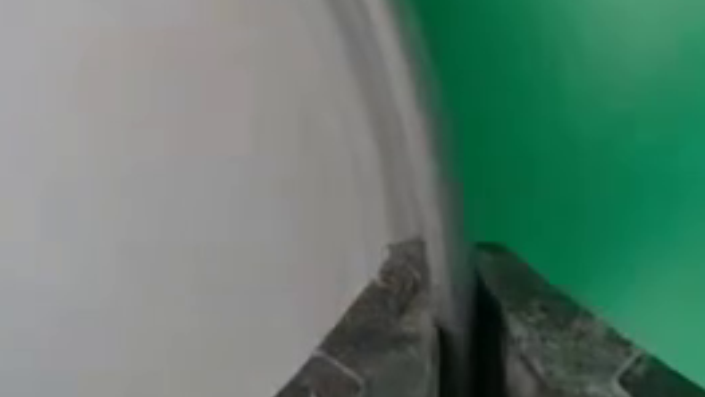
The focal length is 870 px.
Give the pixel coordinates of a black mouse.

I don't see the black mouse anywhere in the frame.

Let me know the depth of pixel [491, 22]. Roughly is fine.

I'd say 0.16m.

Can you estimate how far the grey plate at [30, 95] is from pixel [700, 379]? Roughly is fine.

Around 0.13m, point to point.

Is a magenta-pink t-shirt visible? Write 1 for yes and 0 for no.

0

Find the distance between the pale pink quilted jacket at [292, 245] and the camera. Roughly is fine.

I can't spot any pale pink quilted jacket.

